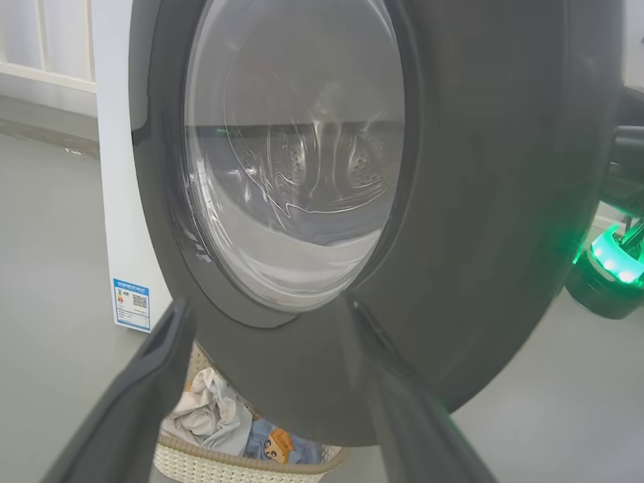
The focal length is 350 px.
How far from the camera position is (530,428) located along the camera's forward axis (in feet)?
2.403

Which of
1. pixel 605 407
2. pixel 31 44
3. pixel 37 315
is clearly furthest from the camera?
pixel 31 44

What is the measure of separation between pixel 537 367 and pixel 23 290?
1154 millimetres

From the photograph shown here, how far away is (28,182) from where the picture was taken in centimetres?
97.4

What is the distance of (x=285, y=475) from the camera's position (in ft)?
1.330

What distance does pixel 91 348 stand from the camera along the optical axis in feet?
1.935

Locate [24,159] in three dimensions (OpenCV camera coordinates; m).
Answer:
(-1.021, -0.285, 1.087)

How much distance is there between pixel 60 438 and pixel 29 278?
1.284 feet

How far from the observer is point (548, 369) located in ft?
2.959

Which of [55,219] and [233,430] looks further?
[55,219]

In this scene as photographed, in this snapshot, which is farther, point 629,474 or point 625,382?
point 625,382

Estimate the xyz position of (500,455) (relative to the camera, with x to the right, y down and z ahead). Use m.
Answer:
(0.312, 0.377, 0.659)

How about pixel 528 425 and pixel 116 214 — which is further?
pixel 528 425

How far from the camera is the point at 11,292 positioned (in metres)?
0.632

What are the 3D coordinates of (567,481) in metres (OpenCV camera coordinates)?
(0.422, 0.416, 0.649)

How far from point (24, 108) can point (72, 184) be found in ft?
1.916

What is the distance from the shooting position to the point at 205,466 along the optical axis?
39.7cm

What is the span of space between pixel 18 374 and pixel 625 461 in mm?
1110

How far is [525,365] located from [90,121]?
1.650 metres

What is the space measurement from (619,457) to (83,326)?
3.473 feet

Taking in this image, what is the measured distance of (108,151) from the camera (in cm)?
45.5

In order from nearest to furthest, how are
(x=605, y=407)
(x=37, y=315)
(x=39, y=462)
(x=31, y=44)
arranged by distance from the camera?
1. (x=39, y=462)
2. (x=37, y=315)
3. (x=605, y=407)
4. (x=31, y=44)

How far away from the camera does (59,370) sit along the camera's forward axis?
0.538m
